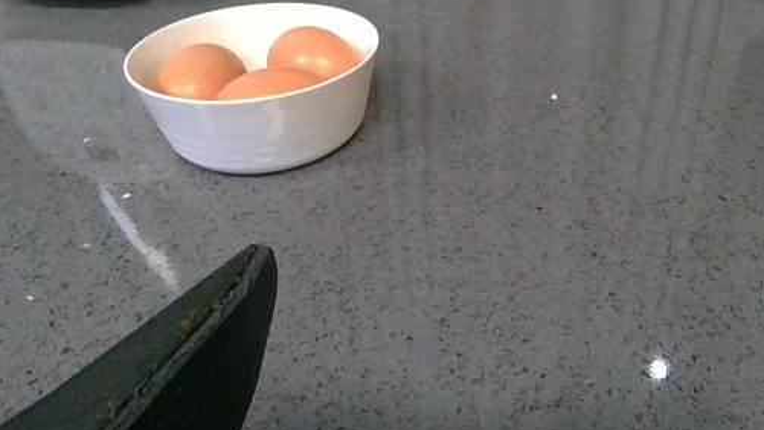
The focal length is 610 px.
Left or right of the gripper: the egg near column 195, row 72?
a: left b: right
a
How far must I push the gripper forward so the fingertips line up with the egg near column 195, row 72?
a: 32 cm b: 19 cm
b
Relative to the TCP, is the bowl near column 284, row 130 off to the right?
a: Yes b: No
b
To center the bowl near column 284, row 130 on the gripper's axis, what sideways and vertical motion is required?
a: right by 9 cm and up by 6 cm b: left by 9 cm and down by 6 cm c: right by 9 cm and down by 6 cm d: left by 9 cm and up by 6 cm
b
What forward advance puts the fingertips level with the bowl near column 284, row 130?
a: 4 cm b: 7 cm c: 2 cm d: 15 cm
d
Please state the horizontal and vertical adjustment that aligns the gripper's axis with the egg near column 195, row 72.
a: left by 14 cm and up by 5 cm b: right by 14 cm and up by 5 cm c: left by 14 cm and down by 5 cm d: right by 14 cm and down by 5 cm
c
